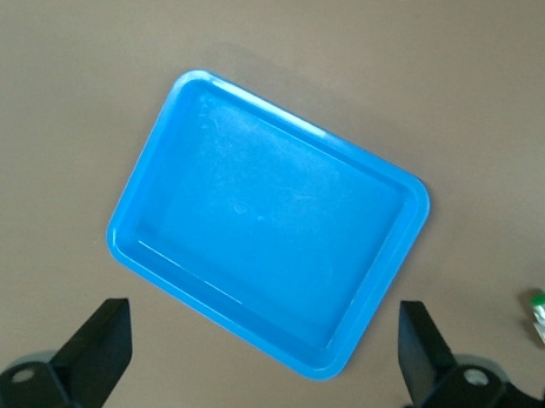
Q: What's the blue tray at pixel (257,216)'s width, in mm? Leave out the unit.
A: 331
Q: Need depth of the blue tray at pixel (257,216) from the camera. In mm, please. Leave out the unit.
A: 561
